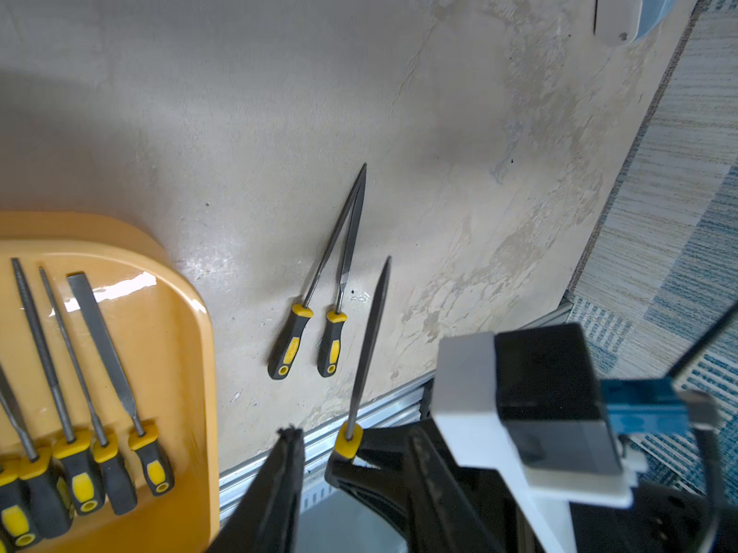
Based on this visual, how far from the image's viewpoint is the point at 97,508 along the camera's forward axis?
0.668 feet

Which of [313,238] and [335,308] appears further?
[335,308]

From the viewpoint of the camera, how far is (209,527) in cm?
20.7

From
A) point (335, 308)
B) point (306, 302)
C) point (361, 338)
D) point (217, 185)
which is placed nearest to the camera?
point (217, 185)

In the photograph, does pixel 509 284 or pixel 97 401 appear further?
pixel 509 284

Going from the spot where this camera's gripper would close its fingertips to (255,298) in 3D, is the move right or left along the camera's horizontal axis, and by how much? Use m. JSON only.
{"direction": "left", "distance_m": 0.080}

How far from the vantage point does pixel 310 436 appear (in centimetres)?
33.5

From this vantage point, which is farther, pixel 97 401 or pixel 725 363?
pixel 725 363

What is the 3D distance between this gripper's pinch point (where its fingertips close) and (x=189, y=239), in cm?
15.1

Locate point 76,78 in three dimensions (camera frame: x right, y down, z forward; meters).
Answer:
(-0.127, -0.081, 0.128)

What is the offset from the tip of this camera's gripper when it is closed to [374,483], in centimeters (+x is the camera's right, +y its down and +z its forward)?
(0.6, 5.8, 7.6)

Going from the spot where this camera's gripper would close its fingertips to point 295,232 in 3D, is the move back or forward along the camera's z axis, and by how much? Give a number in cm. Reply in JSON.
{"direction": "forward", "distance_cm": 12.3}

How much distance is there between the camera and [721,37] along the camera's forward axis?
1.469ft

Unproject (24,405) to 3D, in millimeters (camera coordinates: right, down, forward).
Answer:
(-191, 67, 165)

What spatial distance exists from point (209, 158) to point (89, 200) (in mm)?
59

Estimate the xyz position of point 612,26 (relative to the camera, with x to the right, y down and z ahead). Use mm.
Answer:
(236, -228, 304)

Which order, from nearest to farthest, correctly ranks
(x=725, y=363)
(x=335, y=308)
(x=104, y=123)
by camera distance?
(x=104, y=123), (x=335, y=308), (x=725, y=363)

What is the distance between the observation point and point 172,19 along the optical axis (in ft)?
0.451

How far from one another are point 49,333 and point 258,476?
0.553 feet

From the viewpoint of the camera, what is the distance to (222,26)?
14.8cm

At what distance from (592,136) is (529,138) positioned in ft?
0.491

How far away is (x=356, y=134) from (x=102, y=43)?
0.137 meters

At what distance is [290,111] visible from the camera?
183 millimetres

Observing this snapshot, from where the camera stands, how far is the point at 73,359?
0.553ft

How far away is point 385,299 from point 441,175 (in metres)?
0.117

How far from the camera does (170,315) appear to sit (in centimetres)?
18.8

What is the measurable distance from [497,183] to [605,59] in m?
0.187
